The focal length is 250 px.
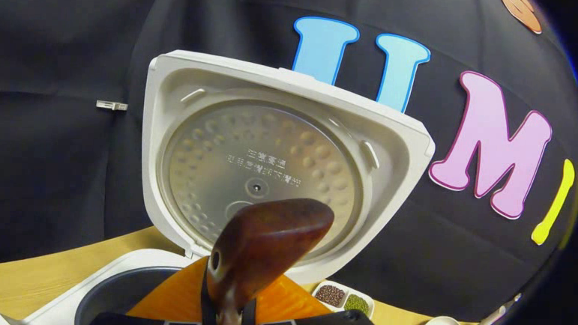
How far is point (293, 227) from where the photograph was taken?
0.247ft

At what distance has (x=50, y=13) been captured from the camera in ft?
0.972

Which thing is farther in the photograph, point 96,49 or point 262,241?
point 96,49

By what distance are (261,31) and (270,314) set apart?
60.3 cm

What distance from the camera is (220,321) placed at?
0.076m

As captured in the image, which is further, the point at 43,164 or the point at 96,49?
the point at 43,164

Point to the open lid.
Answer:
[271,153]

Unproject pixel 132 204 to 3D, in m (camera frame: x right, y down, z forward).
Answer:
(-0.495, 0.166, 0.645)

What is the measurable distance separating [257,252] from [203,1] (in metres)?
0.668

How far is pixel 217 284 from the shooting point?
3.25 inches

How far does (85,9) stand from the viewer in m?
0.379

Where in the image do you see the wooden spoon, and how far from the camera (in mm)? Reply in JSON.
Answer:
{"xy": [264, 240], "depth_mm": 70}

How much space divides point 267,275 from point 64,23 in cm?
89.7

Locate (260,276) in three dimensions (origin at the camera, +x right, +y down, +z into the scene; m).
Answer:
(-0.008, 0.047, 0.079)

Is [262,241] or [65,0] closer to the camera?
[262,241]

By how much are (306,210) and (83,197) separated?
0.938 m

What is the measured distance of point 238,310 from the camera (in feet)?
0.274

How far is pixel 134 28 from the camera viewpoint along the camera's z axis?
18.08 inches

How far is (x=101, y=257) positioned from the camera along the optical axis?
0.332 meters
